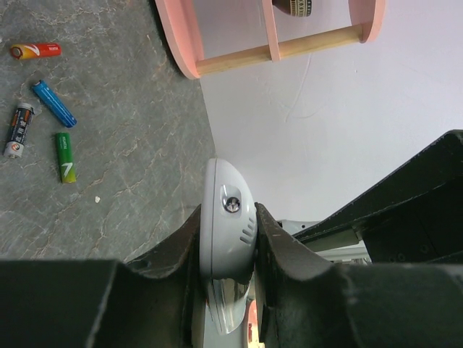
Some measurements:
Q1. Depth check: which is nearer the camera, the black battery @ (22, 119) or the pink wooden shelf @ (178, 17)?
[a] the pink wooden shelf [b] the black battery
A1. [b] the black battery

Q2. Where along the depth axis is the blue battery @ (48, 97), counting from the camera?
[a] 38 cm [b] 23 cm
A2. [b] 23 cm

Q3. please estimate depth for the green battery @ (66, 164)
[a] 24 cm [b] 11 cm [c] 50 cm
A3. [a] 24 cm

